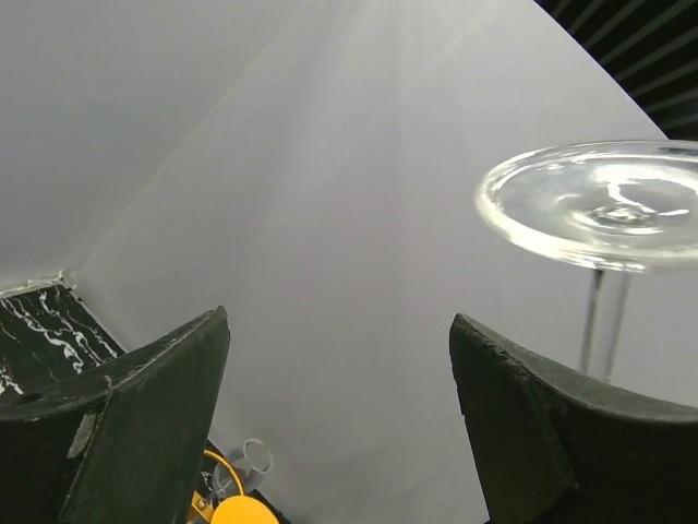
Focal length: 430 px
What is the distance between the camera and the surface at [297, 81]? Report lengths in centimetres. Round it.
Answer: 76cm.
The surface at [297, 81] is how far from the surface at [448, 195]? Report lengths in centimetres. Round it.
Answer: 34cm.
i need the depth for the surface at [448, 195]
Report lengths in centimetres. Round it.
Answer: 72cm.
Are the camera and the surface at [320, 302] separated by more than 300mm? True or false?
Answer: True.
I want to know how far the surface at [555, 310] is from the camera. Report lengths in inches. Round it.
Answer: 28in.
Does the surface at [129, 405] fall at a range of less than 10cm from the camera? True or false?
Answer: True.
